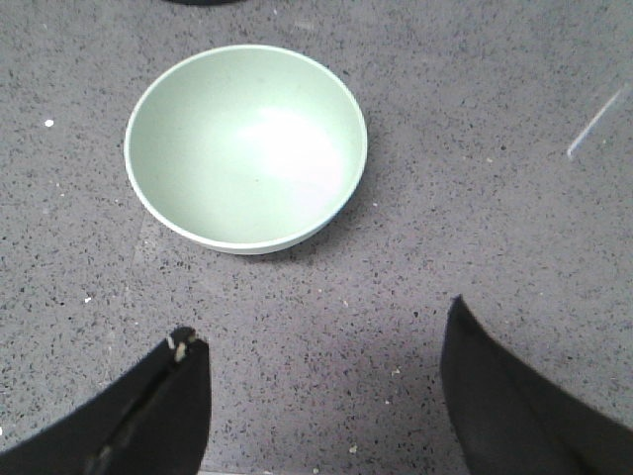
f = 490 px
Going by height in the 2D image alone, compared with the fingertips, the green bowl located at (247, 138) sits higher.
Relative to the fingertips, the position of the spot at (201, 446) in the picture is lower.
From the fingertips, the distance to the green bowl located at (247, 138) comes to 24 cm.
